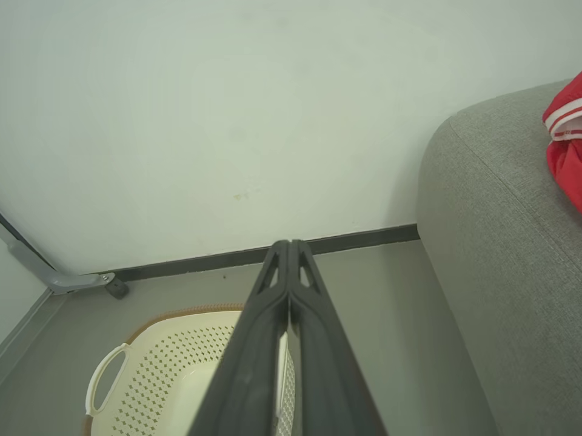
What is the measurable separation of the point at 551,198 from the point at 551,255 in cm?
5.7

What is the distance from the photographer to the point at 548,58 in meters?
0.452

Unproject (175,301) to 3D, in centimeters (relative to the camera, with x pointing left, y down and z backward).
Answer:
(30.6, 22.1, -78.1)

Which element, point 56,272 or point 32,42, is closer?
point 32,42

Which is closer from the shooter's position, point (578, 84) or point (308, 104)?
point (578, 84)

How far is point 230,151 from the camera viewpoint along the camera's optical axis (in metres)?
0.624

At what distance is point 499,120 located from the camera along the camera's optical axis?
37.2cm

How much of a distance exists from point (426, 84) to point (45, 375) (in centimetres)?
105.3

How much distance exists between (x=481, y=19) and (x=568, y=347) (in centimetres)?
47.2

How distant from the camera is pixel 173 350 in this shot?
0.565 metres

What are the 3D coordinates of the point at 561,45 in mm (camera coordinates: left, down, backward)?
(-416, -268, -439)

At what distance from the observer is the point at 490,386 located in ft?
1.001

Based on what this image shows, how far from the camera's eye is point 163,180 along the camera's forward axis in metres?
0.683

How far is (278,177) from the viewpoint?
2.123 feet

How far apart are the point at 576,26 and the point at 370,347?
610 millimetres

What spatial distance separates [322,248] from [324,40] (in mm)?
443

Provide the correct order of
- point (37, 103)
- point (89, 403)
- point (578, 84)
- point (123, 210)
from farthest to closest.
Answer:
point (123, 210) > point (37, 103) > point (89, 403) > point (578, 84)

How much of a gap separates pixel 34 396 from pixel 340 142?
2.959ft

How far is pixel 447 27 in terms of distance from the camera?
455 mm

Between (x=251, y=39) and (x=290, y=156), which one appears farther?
(x=290, y=156)

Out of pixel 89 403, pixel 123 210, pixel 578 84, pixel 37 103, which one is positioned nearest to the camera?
pixel 578 84

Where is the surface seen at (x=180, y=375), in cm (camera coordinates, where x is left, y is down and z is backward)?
(22.3, 31.9, -58.1)

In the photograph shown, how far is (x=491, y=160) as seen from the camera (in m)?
0.334
